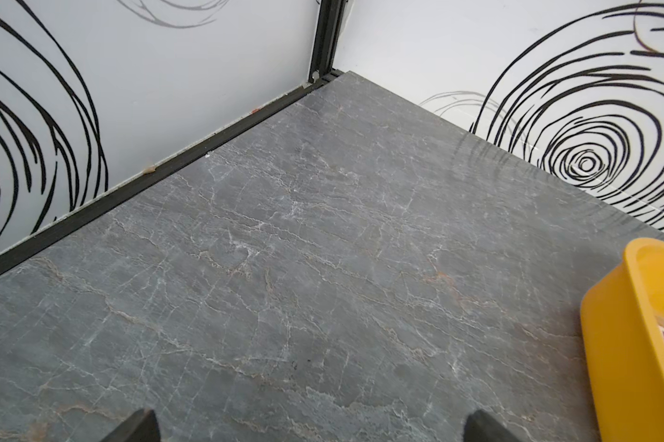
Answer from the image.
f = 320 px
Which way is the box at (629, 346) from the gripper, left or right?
Right
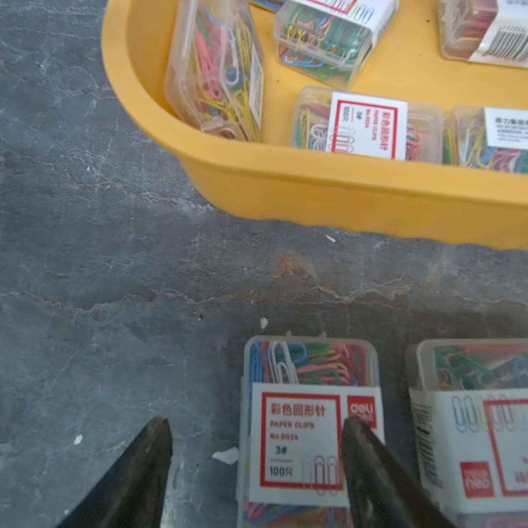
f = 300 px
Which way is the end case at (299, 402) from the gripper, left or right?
Right
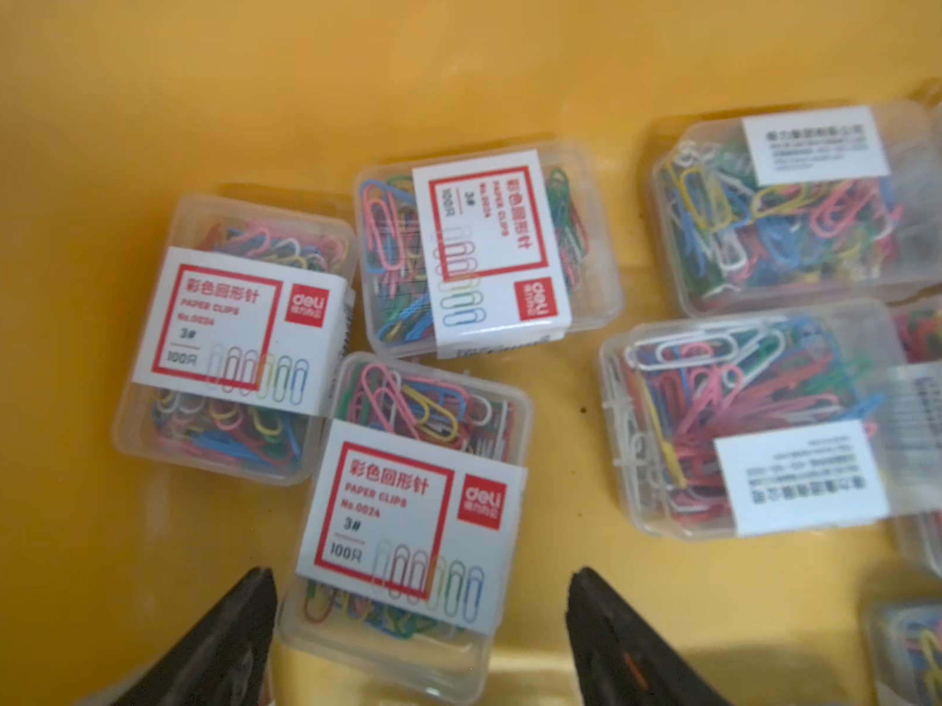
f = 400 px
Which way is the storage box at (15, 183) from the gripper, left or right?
Left
